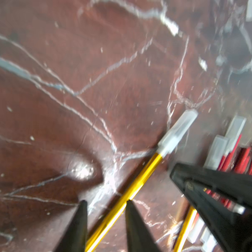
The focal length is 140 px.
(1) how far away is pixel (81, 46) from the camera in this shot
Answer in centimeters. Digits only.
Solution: 8.0
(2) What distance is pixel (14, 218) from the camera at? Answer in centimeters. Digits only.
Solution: 7.4
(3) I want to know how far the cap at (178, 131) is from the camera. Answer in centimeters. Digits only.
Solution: 13.7
